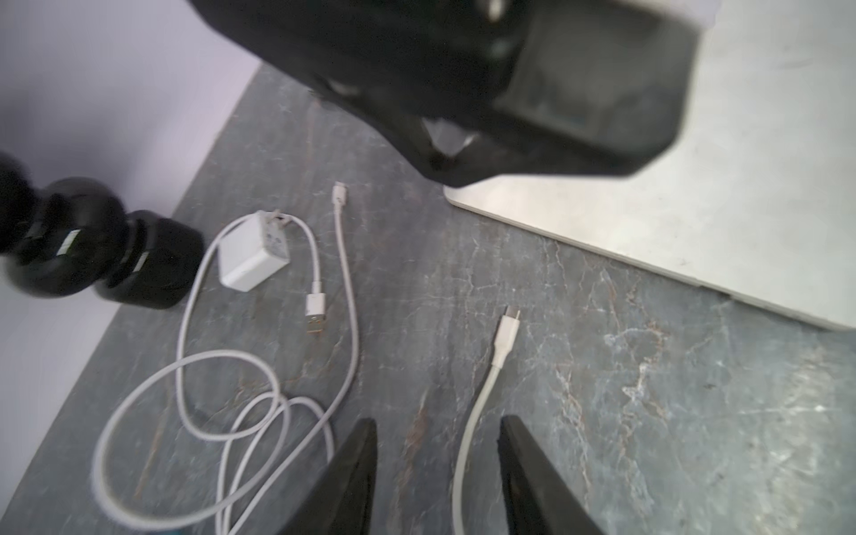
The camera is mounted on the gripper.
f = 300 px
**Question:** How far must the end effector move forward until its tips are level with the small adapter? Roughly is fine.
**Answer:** 17 centimeters

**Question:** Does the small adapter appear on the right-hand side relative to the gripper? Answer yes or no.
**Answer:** no

